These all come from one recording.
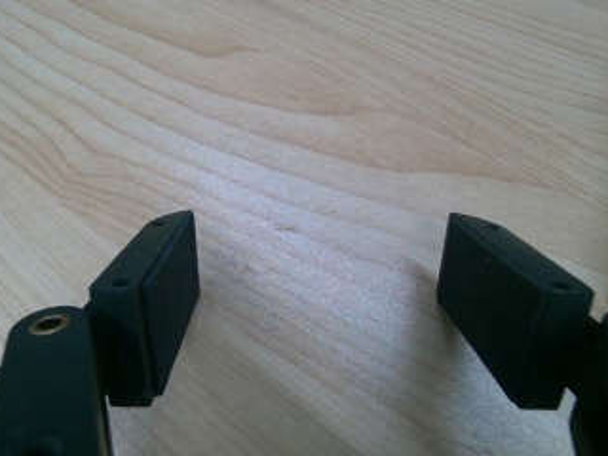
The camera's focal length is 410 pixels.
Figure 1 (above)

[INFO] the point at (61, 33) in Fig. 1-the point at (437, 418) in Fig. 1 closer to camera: The point at (437, 418) in Fig. 1.
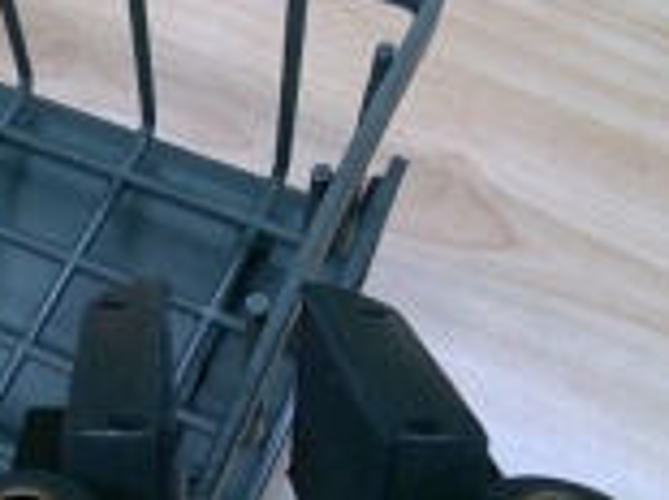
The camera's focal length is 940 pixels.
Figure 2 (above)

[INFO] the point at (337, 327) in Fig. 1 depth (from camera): 10 centimeters.
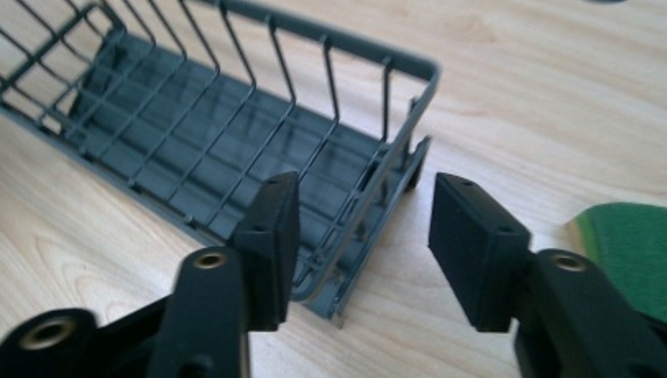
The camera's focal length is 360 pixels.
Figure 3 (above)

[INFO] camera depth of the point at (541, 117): 22 centimeters.
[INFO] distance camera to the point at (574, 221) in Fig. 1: 12 centimeters.
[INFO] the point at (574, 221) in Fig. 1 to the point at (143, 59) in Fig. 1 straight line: 15 centimeters.
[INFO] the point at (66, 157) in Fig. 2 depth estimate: 21 centimeters.
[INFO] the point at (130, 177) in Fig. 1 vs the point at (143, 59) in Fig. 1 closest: The point at (130, 177) in Fig. 1.
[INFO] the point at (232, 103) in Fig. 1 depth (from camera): 14 centimeters.
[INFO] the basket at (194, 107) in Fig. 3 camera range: 24 centimeters.
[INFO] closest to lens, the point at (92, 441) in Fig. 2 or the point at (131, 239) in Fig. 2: The point at (92, 441) in Fig. 2.
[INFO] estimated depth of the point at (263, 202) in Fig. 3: 9 centimeters.
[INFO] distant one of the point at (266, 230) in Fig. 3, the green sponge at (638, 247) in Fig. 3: The green sponge at (638, 247) in Fig. 3.
